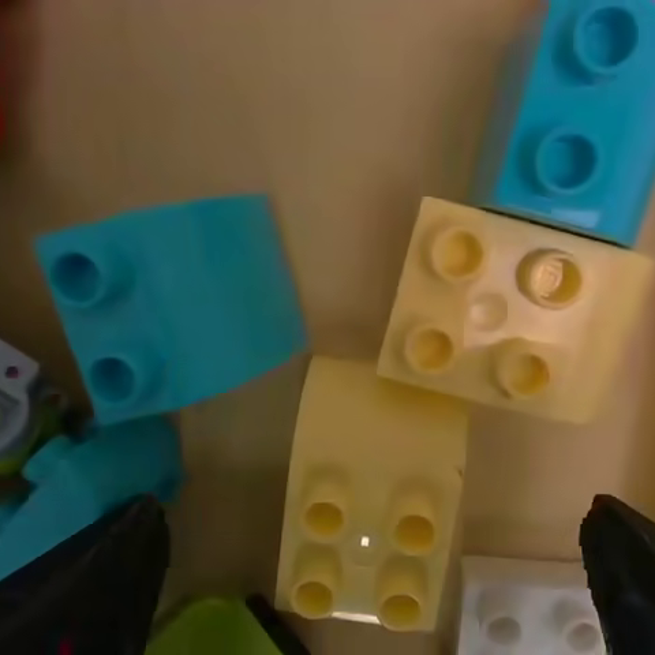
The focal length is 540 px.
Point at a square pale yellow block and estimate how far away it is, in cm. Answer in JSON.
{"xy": [498, 307], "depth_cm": 9.1}
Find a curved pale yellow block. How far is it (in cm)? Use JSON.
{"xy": [375, 493], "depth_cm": 10.0}
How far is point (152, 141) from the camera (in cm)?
10.6
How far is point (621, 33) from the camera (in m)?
0.074
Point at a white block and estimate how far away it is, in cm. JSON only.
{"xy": [526, 606], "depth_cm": 11.1}
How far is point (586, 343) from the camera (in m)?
0.092
